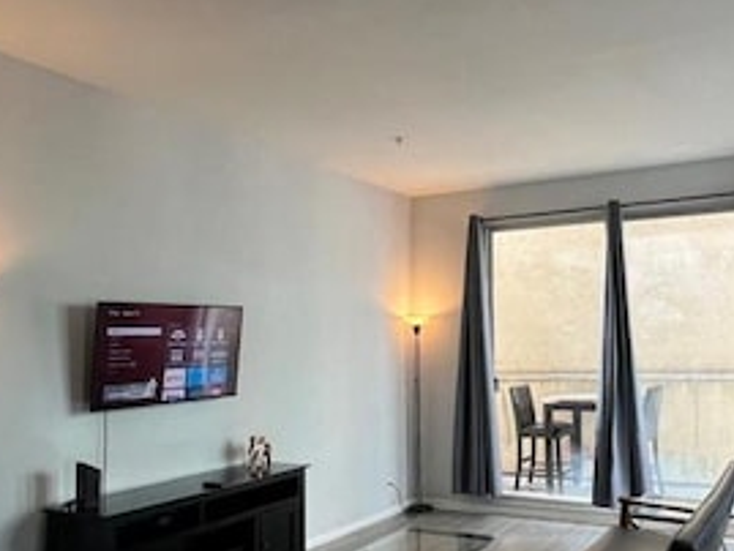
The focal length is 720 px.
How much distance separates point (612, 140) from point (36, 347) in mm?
3360

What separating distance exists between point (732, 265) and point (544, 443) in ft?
7.08

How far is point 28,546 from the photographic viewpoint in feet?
11.2

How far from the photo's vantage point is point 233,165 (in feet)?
14.9

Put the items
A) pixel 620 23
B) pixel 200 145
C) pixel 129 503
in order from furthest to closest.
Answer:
1. pixel 200 145
2. pixel 129 503
3. pixel 620 23

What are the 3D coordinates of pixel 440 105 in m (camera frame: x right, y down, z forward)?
(0.43, -0.90, 3.84)

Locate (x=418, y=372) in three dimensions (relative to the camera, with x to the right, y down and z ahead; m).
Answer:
(0.49, 0.84, 6.06)

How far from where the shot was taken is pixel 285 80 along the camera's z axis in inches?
142

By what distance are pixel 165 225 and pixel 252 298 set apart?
74 centimetres

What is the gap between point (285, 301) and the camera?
484 cm

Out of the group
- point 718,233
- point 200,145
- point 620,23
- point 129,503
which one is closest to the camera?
point 620,23

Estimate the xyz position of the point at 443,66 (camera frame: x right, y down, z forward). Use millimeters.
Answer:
(384, -950, 3330)

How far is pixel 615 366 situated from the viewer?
495 cm

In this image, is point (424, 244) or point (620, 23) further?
point (424, 244)

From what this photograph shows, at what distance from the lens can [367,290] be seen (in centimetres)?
561

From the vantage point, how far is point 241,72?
11.5 ft

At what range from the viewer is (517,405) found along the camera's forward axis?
5837 mm

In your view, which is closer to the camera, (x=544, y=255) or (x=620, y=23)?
(x=620, y=23)

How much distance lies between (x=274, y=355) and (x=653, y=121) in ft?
9.02

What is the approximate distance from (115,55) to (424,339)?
11.3 ft

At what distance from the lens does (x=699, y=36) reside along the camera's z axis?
2.88 m

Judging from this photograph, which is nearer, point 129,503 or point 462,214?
point 129,503

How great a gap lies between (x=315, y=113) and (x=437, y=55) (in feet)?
3.35
